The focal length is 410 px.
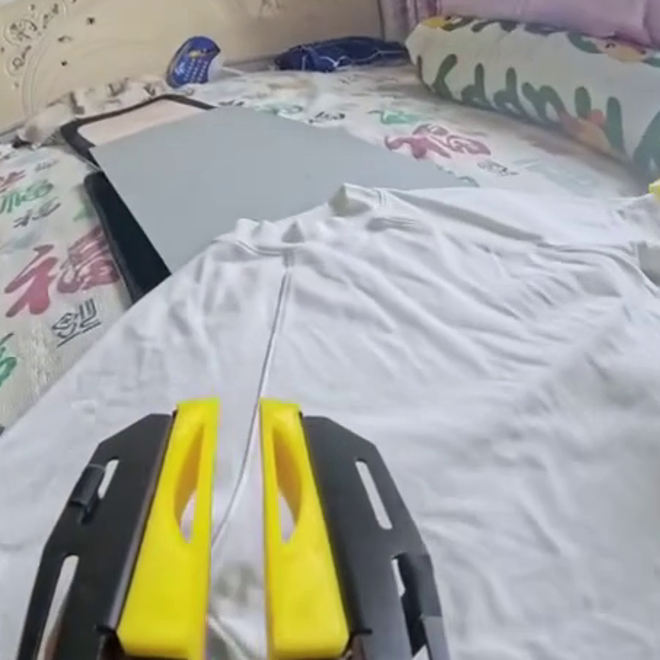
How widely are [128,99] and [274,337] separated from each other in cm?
195.6

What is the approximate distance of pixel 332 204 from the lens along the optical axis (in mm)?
692

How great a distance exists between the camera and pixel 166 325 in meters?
0.464

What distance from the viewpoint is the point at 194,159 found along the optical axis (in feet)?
3.254

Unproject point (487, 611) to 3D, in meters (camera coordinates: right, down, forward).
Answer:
(0.123, 0.192, 0.242)

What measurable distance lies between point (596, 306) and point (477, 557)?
0.379m

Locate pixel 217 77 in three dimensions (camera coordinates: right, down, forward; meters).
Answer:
(-0.582, -1.507, 2.141)

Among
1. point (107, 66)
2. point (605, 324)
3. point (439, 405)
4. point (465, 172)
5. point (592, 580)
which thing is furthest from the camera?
point (107, 66)

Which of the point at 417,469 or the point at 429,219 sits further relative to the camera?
the point at 429,219

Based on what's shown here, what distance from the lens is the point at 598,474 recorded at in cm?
32.0

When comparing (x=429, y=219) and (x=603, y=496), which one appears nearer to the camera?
(x=603, y=496)

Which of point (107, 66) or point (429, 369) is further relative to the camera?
point (107, 66)

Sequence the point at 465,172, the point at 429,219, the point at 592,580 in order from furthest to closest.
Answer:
the point at 465,172 → the point at 429,219 → the point at 592,580

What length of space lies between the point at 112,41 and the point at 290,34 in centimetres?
112.0

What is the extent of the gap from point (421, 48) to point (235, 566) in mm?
1989

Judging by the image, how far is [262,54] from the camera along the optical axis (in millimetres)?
2346

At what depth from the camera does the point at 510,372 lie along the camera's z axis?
16.02 inches

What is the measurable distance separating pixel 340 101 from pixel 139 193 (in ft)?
3.062

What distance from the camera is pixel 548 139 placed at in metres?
1.207

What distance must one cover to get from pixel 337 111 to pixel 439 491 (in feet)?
4.371

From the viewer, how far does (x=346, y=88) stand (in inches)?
64.96

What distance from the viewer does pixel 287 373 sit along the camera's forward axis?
0.405 m

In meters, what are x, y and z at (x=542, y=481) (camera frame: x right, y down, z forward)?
(0.187, 0.120, 0.316)
